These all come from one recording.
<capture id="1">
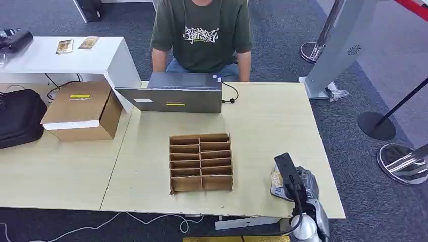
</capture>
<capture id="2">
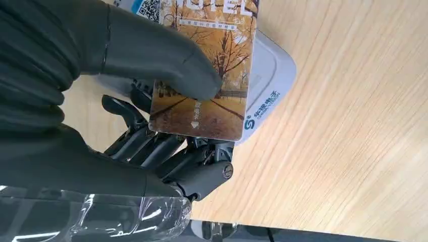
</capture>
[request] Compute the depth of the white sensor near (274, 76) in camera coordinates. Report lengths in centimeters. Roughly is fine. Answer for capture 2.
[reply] Roughly 15 centimeters.
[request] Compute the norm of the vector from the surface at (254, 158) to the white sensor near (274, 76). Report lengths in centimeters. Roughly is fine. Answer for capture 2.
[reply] The distance is about 10 centimeters.
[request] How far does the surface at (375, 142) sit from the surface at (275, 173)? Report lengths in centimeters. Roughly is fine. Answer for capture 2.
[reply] approx 11 centimeters
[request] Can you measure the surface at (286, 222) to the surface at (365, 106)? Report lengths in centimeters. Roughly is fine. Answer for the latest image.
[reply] Around 16 centimeters.
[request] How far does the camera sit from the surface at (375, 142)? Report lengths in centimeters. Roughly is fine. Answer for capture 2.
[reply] It's roughly 22 centimeters from the lens.
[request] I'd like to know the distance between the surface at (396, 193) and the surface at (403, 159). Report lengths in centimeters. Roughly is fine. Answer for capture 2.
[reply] Around 5 centimeters.
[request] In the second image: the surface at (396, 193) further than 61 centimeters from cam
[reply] no
